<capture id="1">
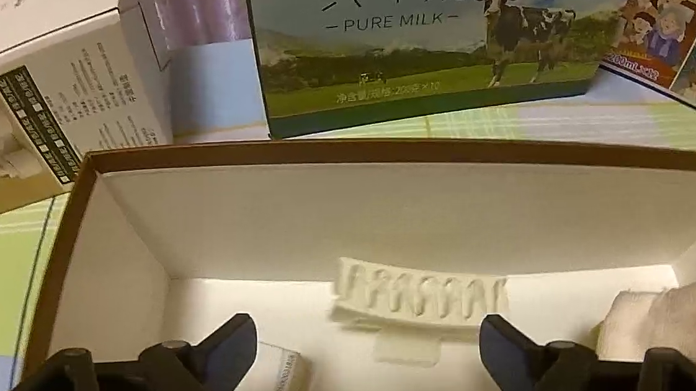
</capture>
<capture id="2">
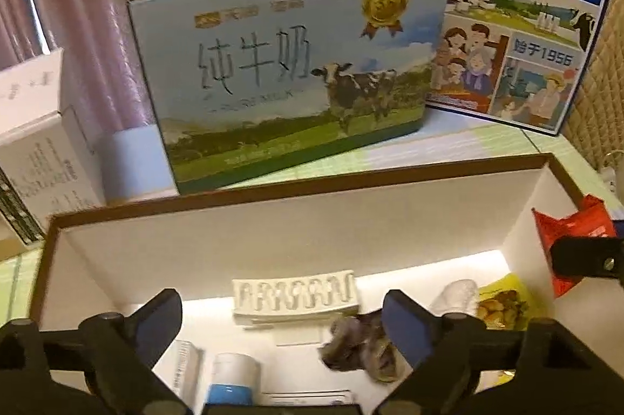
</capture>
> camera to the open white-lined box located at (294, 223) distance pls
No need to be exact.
25 cm.
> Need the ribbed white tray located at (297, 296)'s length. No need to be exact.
8 cm.
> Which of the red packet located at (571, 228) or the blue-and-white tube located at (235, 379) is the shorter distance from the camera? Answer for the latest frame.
The red packet.
